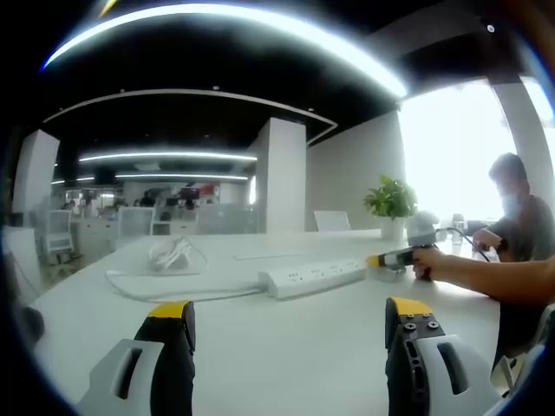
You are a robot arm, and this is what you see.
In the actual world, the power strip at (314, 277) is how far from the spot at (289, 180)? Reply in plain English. About 2.7 m.
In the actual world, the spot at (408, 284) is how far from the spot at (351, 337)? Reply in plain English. About 0.2 m.
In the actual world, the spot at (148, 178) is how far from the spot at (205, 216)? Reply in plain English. About 3.8 m.
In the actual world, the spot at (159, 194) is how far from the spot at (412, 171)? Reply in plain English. About 5.1 m.
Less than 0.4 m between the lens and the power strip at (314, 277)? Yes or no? yes
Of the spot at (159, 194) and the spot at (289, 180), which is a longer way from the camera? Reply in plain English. The spot at (159, 194) is farther.
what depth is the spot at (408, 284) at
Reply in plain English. About 0.3 m from the camera.
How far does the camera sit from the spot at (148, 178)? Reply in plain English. About 3.6 m from the camera.
